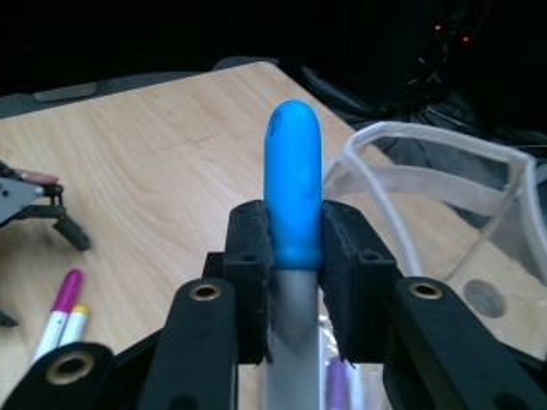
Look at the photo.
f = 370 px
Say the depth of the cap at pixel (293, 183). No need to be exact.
114 mm
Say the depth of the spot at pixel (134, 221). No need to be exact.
424 mm
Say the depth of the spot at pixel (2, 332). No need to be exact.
321 mm
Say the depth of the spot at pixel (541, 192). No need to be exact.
1632 mm
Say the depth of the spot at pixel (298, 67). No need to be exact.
1716 mm
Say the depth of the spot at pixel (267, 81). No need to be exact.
673 mm
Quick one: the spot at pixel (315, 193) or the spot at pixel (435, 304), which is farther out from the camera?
the spot at pixel (315, 193)
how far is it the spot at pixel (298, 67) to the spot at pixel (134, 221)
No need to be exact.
1474 mm
